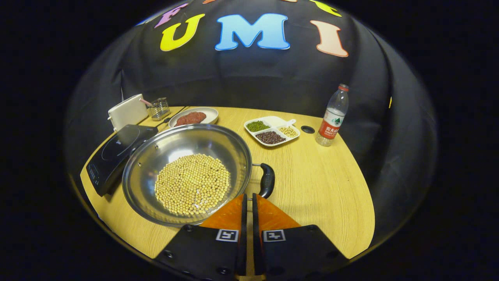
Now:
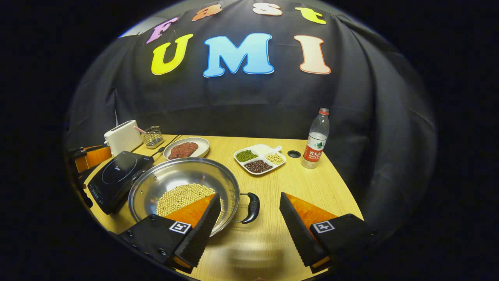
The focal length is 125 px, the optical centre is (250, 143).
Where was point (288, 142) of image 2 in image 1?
[301, 117]
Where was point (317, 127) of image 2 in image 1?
[336, 103]
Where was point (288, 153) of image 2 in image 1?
[302, 128]
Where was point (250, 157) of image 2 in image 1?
[262, 128]
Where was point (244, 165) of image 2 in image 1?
[255, 135]
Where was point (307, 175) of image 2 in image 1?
[322, 152]
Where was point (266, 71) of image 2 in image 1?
[282, 47]
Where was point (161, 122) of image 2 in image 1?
[168, 96]
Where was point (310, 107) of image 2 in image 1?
[327, 85]
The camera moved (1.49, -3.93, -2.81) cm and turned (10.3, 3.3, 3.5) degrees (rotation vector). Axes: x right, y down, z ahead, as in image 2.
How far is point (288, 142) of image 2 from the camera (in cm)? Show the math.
Same point in image 1: (301, 117)
Lens distortion: too large to triangulate
Depth ≈ 61.2 cm
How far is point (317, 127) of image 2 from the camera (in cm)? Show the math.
Same point in image 1: (336, 103)
Lens distortion: too large to triangulate
Depth ≈ 34.6 cm
